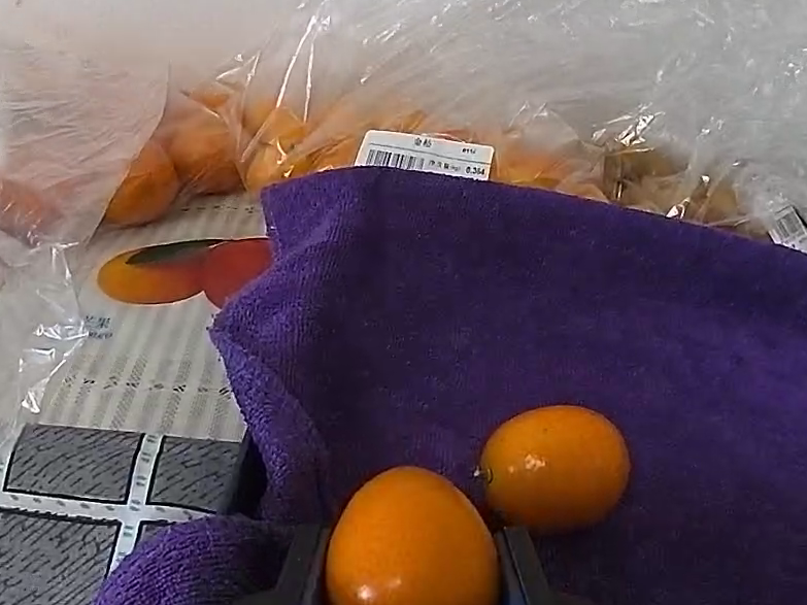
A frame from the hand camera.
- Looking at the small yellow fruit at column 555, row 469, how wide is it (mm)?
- 36 millimetres
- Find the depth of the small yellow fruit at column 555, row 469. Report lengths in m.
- 0.142 metres
